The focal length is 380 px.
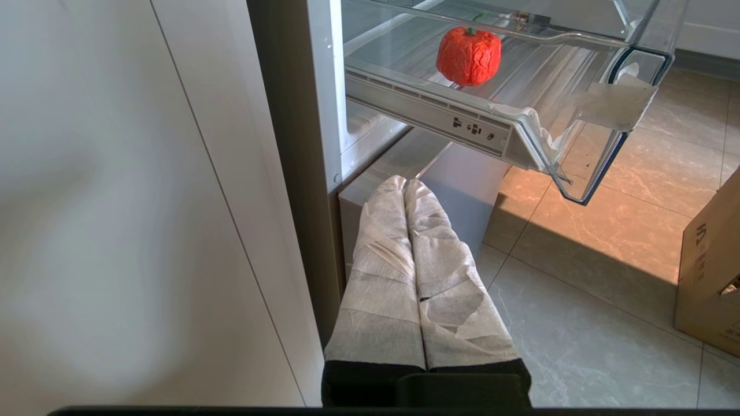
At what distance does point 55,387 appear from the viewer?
0.878 ft

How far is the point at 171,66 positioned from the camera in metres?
0.238

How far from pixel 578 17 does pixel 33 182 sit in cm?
77.4

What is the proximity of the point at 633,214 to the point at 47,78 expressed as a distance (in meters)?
1.789

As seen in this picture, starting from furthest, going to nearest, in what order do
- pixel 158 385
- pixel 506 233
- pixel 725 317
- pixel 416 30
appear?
pixel 506 233
pixel 725 317
pixel 416 30
pixel 158 385

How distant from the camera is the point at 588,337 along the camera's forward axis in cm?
114.6

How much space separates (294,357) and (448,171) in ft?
1.218

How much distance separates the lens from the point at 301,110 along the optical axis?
35.4 cm

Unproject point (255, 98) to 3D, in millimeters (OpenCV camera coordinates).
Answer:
(-91, -92, 306)

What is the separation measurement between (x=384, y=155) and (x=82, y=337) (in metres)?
0.349

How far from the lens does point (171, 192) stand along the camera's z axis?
0.279 m

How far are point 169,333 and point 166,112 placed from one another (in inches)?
7.95

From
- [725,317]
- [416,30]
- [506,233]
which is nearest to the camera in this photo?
[416,30]

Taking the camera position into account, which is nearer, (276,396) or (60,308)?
(60,308)

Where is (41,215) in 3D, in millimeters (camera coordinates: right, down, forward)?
(-185, 2, 215)

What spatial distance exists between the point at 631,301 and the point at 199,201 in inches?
54.99

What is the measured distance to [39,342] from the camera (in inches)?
9.61

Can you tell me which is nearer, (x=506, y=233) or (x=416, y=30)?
(x=416, y=30)

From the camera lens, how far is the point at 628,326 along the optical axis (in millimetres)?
1170

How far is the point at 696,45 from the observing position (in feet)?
7.316

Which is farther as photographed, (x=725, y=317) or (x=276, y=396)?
(x=725, y=317)

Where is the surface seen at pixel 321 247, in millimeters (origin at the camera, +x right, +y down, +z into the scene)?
(-60, 46, 496)

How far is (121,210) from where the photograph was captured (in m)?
0.253
